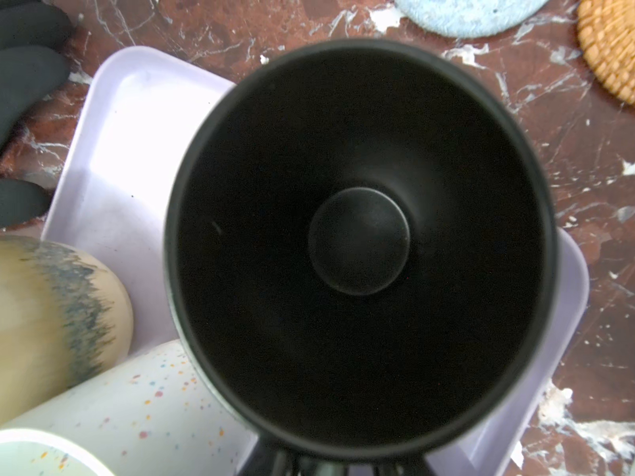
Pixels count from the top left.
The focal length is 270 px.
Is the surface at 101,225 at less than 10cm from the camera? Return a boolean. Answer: False
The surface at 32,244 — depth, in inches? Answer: Roughly 5.7in.
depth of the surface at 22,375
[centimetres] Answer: The surface at 22,375 sits about 11.5cm away.
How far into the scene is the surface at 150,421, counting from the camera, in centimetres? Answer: It's 9.8cm away.
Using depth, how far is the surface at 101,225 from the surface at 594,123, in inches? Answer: ~12.1in
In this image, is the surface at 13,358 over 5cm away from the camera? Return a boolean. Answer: True
